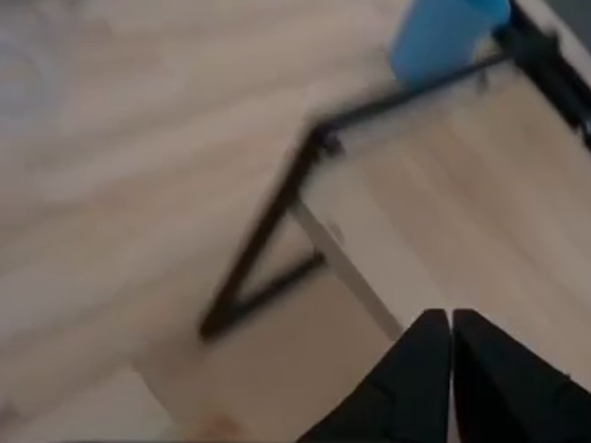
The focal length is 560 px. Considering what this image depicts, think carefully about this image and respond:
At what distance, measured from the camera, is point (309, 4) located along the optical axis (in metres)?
0.521

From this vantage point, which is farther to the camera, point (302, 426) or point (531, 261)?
point (302, 426)

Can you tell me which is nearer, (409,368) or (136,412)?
(409,368)

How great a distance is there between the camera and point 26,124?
35.3 centimetres

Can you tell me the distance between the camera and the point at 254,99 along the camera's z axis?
1.420ft

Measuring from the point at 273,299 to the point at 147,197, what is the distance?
9.7cm

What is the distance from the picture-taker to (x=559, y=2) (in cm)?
281.5

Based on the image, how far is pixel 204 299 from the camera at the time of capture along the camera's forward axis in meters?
0.336

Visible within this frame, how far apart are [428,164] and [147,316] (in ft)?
0.570

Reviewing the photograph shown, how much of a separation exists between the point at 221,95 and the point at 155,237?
0.422 feet

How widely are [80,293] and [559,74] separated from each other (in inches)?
22.91

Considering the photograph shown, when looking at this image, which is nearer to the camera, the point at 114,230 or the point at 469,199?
the point at 469,199

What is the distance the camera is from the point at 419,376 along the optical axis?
73 mm

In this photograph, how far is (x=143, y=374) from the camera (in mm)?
303

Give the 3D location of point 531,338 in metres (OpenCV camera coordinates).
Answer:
(0.097, 0.048, 0.216)

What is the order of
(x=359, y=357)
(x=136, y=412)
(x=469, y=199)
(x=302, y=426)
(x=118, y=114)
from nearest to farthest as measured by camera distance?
(x=469, y=199), (x=136, y=412), (x=302, y=426), (x=359, y=357), (x=118, y=114)

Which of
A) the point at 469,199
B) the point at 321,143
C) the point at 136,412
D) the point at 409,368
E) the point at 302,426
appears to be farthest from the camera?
the point at 302,426

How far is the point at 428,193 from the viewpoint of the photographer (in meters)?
0.239

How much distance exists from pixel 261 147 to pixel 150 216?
0.323 feet

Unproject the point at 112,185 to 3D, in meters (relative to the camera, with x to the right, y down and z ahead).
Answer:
(-0.104, -0.021, 0.353)

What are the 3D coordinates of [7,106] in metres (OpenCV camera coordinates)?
(-0.161, -0.065, 0.355)

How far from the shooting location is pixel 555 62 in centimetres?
65.2

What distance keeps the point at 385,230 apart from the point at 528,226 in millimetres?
83
